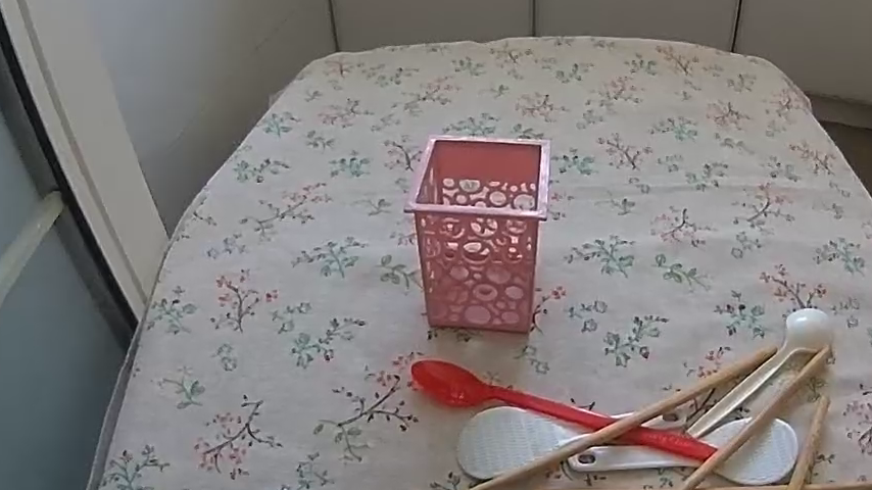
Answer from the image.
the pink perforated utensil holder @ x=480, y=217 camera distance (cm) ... 34
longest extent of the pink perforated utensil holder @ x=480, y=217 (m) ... 0.12
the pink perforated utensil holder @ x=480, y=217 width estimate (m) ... 0.07
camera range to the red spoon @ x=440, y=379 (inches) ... 15
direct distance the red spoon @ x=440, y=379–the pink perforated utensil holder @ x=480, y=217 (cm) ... 10
